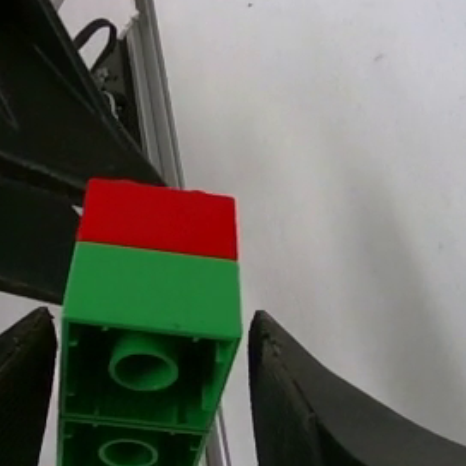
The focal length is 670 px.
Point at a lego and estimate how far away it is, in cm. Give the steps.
Location: (127, 215)
Endpoints: (84, 209), (235, 227)
Size in the image = √((235 - 84)² + (227 - 209)²) = 152 px
Real size ≈ 3.1 cm
Distance = focal length × real size / size in the image = 670 × 3.1 / 152 = 13.7 cm
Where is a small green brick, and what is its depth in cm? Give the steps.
Location: (153, 322)
Endpoints: (64, 329), (234, 349)
Size in the image = √((234 - 64)² + (349 - 329)²) = 171 px
Real size ≈ 3.1 cm
Distance = focal length × real size / size in the image = 670 × 3.1 / 171 = 12.1 cm
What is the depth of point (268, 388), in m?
0.111
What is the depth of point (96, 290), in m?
0.121
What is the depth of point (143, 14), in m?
0.684
